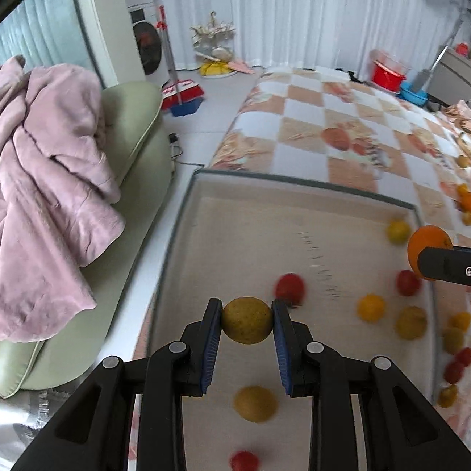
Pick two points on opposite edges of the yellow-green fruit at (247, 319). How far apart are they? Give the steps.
Real size ≈ 2.5 cm
Edges: (247, 296), (247, 344)
Apparent size = 344 - 296 = 48 px
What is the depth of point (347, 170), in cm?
23.2
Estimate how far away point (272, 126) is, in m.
0.260
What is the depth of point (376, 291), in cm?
16.3
